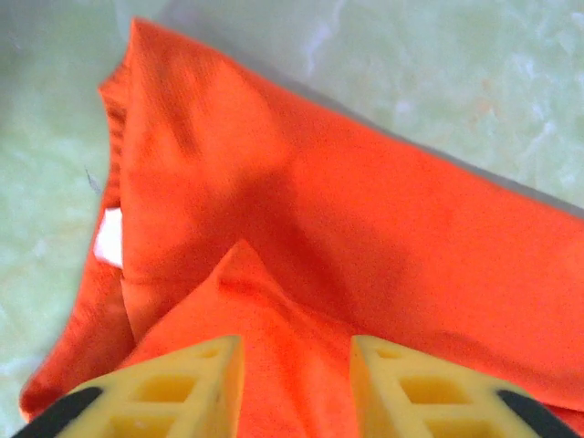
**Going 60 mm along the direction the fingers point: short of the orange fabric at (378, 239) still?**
yep

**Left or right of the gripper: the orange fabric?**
right

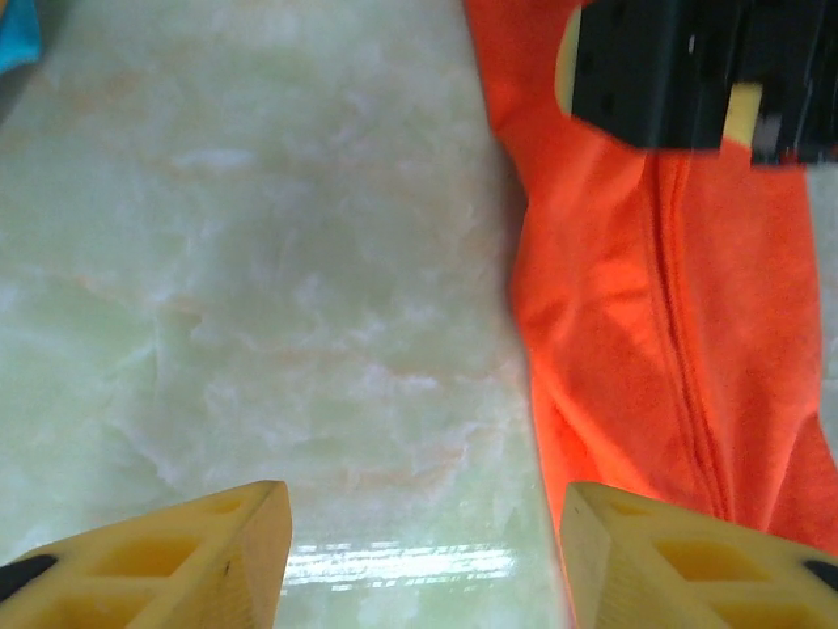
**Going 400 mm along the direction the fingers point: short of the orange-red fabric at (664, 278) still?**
nope

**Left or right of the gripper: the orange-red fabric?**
right

